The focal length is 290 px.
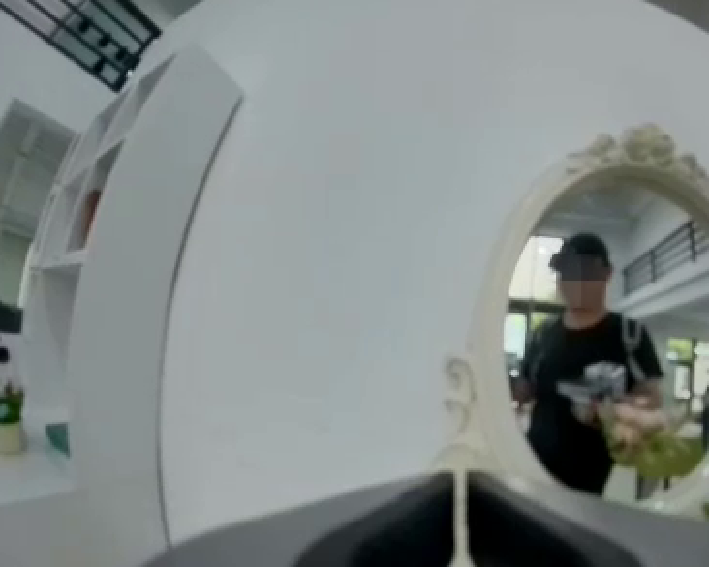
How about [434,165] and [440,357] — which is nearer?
[440,357]

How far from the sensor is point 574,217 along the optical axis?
38.6cm

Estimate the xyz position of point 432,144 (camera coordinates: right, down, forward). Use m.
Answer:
(0.136, -0.272, 0.534)

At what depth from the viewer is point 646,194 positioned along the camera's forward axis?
0.34 meters

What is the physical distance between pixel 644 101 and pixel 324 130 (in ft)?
2.25

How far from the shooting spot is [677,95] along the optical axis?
1.036ft

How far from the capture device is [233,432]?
58.9 centimetres

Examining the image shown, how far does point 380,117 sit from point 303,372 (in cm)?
54.6

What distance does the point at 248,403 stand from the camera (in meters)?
0.58

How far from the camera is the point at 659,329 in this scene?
0.28m

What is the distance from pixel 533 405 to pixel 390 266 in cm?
32.9

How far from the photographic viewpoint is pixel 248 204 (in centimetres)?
73.2

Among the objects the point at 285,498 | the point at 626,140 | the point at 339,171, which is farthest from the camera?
the point at 339,171

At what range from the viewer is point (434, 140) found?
535mm

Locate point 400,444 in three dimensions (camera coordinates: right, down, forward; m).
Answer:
(0.061, 0.256, 0.423)

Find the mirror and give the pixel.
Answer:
(640,316)

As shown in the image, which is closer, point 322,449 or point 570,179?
point 570,179

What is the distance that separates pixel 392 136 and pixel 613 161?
1.372 ft
